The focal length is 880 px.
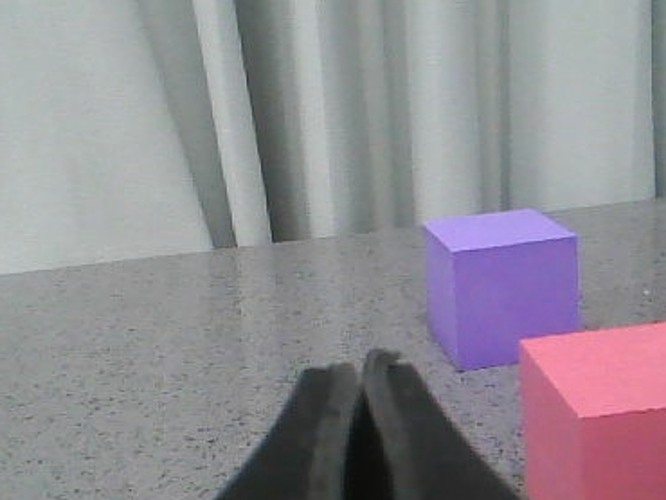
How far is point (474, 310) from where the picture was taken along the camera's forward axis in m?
0.413

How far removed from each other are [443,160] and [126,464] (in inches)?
15.17

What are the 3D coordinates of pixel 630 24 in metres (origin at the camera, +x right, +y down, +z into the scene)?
(0.225, -0.171, 0.658)

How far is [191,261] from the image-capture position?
0.650m

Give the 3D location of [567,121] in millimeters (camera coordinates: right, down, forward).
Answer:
(184, -101, 685)

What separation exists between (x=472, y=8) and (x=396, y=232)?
17.9cm

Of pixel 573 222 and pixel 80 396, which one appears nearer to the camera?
pixel 80 396

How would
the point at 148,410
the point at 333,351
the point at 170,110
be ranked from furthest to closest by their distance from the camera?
the point at 170,110 → the point at 333,351 → the point at 148,410

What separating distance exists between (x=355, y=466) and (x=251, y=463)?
0.018 metres

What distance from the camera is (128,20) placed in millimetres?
625

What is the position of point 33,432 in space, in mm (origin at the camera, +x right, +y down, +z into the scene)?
(-133, 81, 402)

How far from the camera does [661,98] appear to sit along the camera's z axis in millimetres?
701

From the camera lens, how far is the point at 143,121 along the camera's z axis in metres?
0.645

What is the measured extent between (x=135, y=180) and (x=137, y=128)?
0.128 feet

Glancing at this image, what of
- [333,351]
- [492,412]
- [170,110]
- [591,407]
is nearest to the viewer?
[591,407]

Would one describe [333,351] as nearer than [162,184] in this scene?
Yes

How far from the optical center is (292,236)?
27.62 inches

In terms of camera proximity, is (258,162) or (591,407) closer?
(591,407)

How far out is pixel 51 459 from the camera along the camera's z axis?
37.6cm

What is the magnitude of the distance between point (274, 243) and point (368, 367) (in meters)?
0.550

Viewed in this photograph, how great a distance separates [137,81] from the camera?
2.090 ft

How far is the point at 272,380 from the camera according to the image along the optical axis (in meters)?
0.431

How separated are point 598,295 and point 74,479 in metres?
0.298
